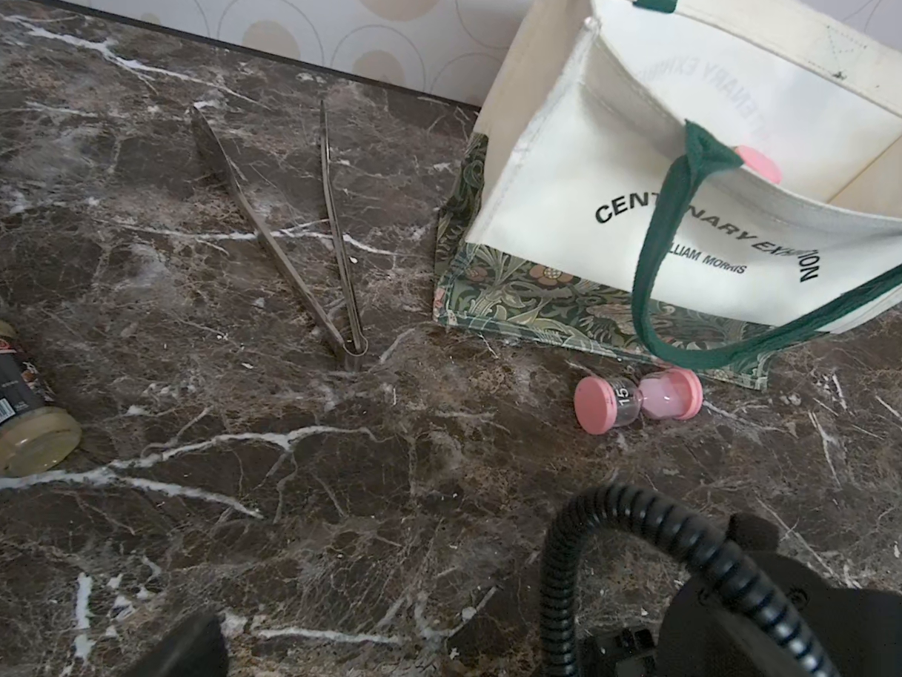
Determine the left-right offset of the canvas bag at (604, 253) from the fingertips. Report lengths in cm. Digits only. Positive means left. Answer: -10
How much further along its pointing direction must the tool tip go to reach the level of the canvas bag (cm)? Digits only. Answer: 28
